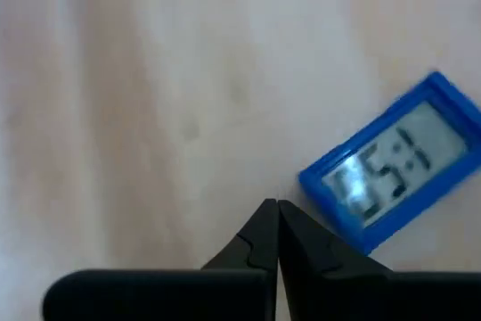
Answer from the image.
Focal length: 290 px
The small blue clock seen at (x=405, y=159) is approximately 35 mm in width.
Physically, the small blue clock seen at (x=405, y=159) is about 66 mm in length.
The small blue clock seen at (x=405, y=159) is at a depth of 104 mm.
